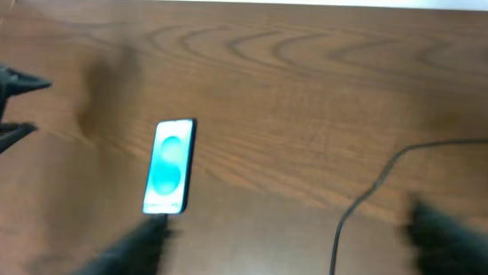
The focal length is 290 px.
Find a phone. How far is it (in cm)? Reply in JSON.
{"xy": [166, 196], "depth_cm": 46.0}
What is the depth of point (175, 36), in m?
0.591
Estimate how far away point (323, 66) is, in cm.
48.3
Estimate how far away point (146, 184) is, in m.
0.482
